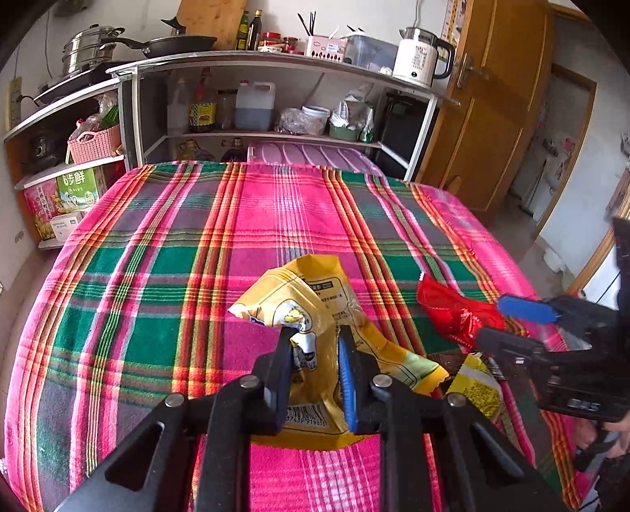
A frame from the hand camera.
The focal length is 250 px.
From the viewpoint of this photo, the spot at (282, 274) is 4.9 in away.
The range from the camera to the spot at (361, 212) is 11.5 in.
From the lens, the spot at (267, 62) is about 24.3 in away.
